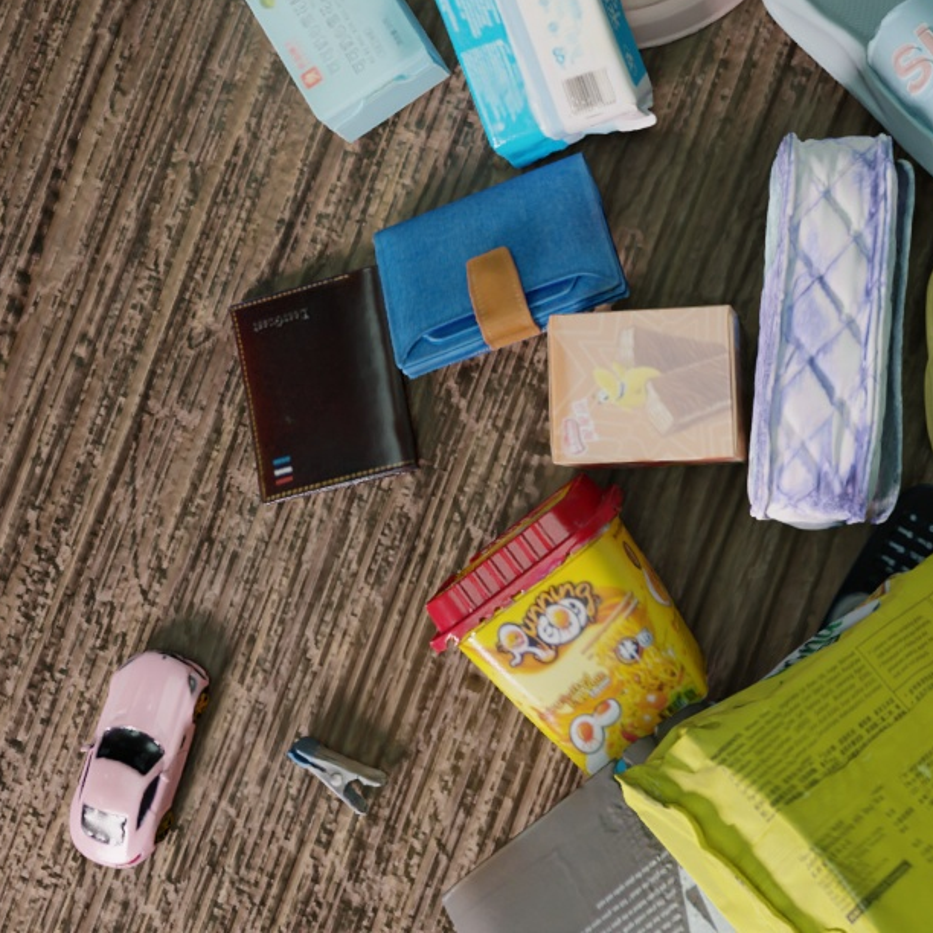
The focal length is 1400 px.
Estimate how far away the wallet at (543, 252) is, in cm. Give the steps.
Opposite edges: (384, 311), (608, 223)
Actual size: about 13.3 cm
Size in the image = sqrt((608 - 384)^2 + (311 - 223)^2) = 241 px
Depth = focal length * actual size / size in the image = 1400 * 13.3 / 241 = 77.3 cm
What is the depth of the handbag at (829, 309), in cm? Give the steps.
Opposite edges: (841, 137), (824, 528)
Actual size: about 19.8 cm
Size in the image = sqrt((841 - 824)^2 + (528 - 137)^2) = 391 px
Depth = focal length * actual size / size in the image = 1400 * 19.8 / 391 = 70.9 cm
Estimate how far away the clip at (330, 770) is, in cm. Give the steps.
Opposite edges: (287, 749), (370, 799)
Actual size: about 5.4 cm
Size in the image = sqrt((370 - 287)^2 + (799 - 749)^2) = 97 px
Depth = focal length * actual size / size in the image = 1400 * 5.4 / 97 = 77.9 cm
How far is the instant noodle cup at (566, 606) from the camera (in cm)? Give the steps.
Opposite edges: (501, 535), (655, 731)
Actual size: about 13.0 cm
Size in the image = sqrt((655 - 501)^2 + (731 - 535)^2) = 249 px
Depth = focal length * actual size / size in the image = 1400 * 13.0 / 249 = 73.1 cm
